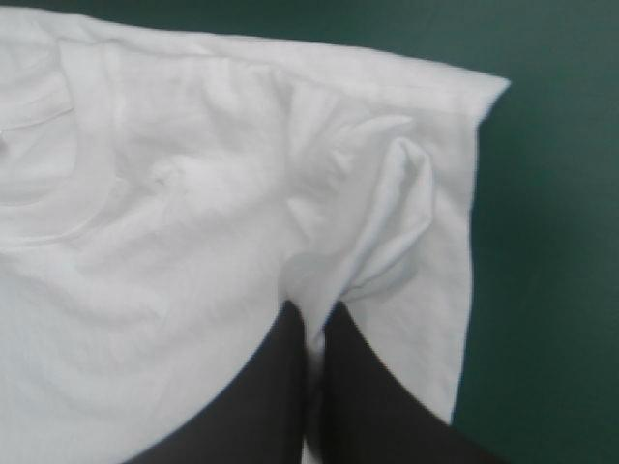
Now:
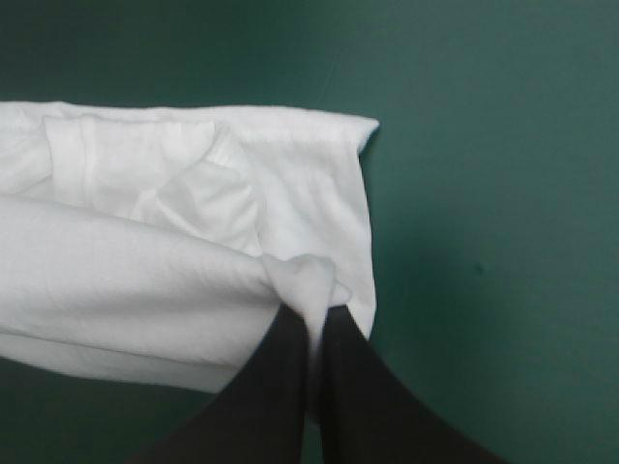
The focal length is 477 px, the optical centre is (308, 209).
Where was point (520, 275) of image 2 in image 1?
out of view
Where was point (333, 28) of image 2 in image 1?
out of view
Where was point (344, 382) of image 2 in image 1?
on the gripper
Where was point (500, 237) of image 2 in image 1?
out of view
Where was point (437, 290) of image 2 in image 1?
[577, 293]
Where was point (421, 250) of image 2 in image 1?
[562, 240]
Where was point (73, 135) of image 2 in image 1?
[104, 55]
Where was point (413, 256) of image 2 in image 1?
[549, 246]
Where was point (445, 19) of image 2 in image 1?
out of view
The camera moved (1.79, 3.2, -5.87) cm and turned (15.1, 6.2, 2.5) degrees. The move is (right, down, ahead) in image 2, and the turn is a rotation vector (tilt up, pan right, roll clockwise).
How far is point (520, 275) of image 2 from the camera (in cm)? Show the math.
Match in image 1: out of view, so can't triangulate
Estimated depth ≈ 21.6 cm
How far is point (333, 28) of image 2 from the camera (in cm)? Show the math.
Match in image 1: out of view, so can't triangulate
Estimated depth ≈ 24.1 cm
